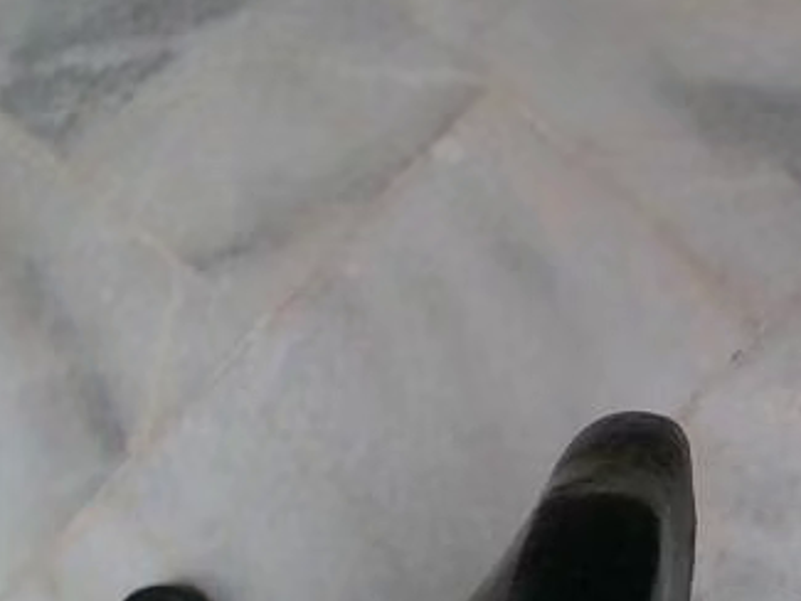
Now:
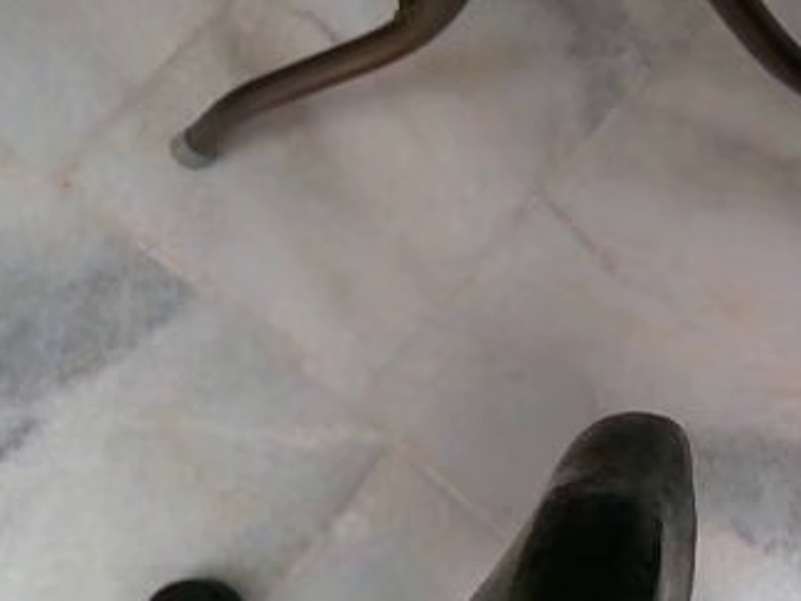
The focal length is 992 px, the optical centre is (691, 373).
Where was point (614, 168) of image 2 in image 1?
out of view
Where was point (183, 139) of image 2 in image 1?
out of view
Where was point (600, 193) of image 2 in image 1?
out of view
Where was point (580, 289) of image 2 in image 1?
out of view
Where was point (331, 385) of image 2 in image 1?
[436, 34]
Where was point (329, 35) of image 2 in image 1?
out of view
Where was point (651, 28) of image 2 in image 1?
out of view
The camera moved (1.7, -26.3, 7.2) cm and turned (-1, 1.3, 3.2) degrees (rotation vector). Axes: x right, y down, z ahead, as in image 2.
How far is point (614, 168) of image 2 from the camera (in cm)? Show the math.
In image 1: out of view, so can't triangulate
Depth ≈ 68.8 cm
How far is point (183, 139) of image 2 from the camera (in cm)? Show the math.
In image 1: out of view, so can't triangulate
Depth ≈ 67.7 cm
